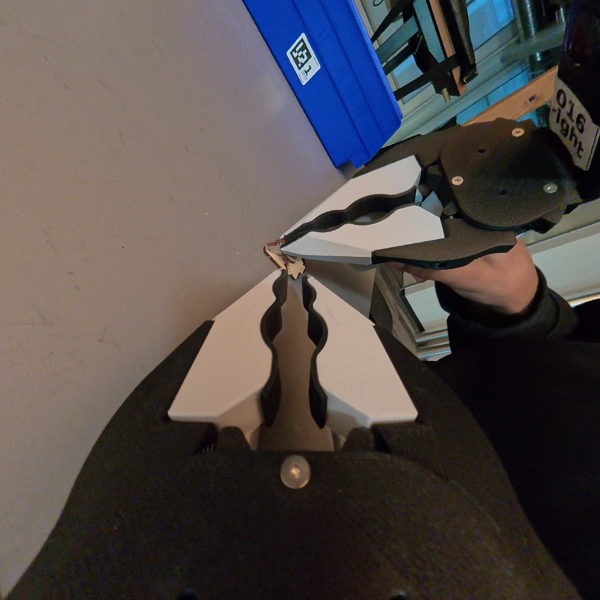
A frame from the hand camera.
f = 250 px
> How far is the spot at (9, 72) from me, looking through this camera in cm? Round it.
Roughly 10 centimeters from the viewpoint.
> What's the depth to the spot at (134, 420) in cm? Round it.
Looks like 6 centimeters.
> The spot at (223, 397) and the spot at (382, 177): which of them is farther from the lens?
The spot at (382, 177) is further.
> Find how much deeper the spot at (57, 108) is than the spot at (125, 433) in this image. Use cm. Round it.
About 5 centimeters further away.
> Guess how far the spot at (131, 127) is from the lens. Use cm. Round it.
It's about 13 centimeters away.
